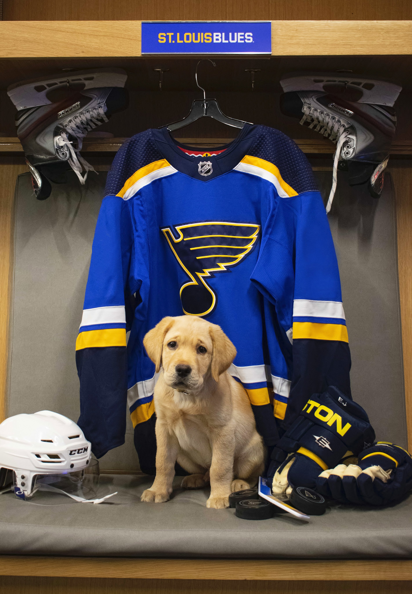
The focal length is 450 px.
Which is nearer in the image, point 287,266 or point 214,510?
point 214,510

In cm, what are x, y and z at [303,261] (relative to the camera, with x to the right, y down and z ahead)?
(29, -11, 136)

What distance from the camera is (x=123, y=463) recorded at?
1607 millimetres

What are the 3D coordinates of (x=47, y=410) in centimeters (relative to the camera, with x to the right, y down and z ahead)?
(-51, 36, 144)

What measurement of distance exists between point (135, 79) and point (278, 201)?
72 cm

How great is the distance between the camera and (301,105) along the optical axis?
5.04ft

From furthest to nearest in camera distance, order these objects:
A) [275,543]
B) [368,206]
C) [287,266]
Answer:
1. [368,206]
2. [287,266]
3. [275,543]

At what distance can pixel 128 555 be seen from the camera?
99cm

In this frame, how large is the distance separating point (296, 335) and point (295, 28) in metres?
0.94

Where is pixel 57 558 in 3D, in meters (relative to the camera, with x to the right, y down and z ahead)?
(-0.34, 0.59, 1.01)

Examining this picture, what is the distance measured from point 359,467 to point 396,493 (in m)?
0.11

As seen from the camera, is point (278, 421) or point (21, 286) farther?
point (21, 286)

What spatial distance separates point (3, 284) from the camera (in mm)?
1742

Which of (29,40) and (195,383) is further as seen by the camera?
(29,40)

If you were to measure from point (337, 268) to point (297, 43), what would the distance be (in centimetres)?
71

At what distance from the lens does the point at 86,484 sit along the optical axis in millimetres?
1283

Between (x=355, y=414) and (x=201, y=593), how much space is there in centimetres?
60

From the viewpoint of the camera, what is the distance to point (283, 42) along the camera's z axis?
4.55 ft

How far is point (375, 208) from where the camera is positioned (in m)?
1.68

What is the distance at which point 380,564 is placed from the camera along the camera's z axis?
39.1 inches

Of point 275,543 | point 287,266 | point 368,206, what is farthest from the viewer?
point 368,206

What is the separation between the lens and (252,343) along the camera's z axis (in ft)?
4.51

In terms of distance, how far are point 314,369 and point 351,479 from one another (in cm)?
33
